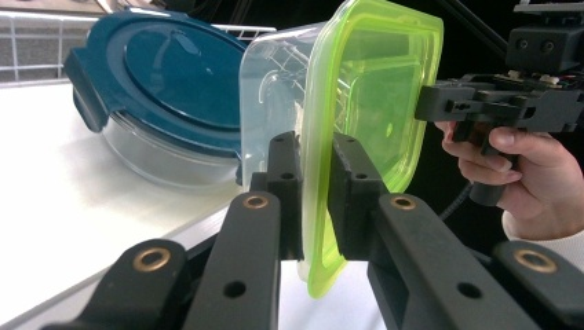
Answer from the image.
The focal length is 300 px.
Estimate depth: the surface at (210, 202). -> 230 millimetres
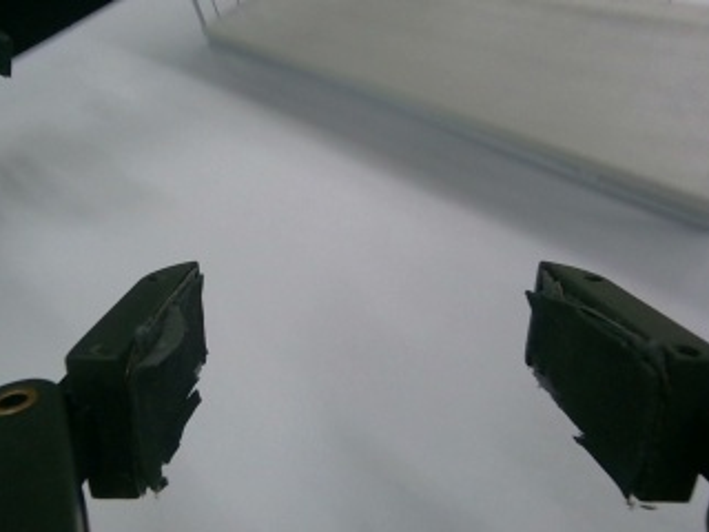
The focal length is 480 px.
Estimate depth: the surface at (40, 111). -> 382 millimetres
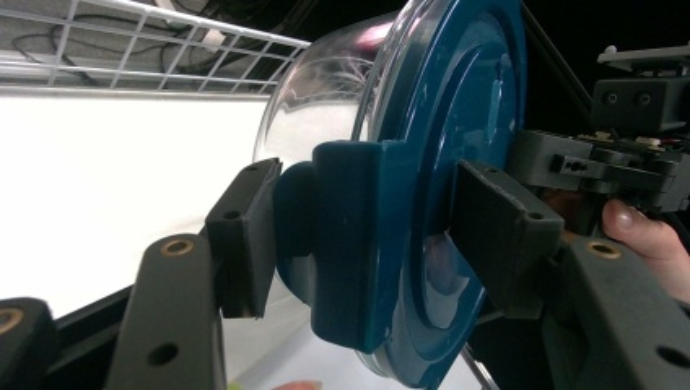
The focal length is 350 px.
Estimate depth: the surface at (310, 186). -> 95 millimetres
